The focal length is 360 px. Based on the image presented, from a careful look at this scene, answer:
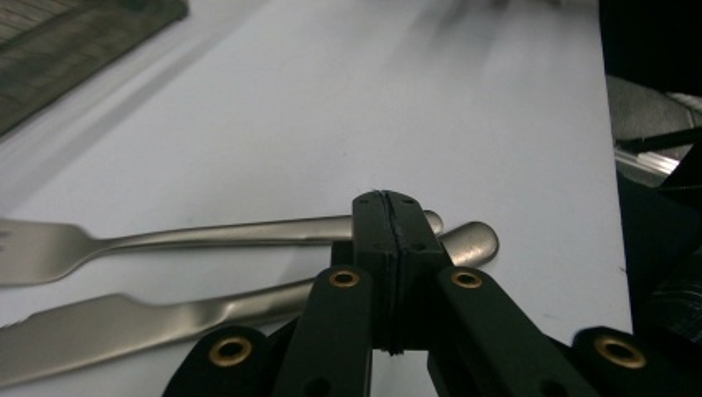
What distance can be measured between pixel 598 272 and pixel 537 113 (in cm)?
9.9

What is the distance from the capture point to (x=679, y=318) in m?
0.209

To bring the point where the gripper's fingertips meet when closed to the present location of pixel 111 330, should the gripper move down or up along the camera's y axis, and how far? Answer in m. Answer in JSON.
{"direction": "down", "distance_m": 0.034}

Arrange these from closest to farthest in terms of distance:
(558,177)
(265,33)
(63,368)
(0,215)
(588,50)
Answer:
(63,368)
(0,215)
(558,177)
(265,33)
(588,50)

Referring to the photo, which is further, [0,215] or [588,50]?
[588,50]

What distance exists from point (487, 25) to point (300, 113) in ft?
0.551

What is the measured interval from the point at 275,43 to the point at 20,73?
12.0 centimetres

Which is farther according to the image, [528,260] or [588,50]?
[588,50]

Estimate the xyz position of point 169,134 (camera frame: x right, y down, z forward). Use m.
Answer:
(-0.083, -0.029, 0.164)

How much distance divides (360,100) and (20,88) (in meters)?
0.149

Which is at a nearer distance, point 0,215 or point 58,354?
point 58,354

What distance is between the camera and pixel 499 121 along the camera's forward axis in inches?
7.79

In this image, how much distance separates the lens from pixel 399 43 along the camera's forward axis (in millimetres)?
231

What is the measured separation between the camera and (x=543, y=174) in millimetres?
179

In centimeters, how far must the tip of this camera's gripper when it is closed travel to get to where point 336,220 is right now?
3.4

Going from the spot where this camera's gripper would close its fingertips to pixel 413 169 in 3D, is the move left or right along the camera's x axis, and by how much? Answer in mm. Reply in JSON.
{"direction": "right", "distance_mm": 20}

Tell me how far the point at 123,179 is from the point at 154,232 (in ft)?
0.102

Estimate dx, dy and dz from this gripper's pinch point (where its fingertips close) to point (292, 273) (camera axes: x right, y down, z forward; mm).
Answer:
(-31, 20, 18)

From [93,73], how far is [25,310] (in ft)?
0.384

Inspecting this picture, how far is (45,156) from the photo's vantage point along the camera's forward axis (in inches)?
5.85

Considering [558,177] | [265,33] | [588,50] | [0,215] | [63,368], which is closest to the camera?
[63,368]

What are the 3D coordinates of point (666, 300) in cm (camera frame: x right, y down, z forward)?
(19.5, 6.3, 22.1)

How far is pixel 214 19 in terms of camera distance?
0.221 metres

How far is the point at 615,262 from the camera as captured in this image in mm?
154

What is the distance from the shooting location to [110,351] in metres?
0.108

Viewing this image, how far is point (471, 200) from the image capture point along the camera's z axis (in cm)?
16.3

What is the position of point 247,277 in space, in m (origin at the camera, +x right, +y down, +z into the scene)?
(-0.037, 0.028, 0.129)
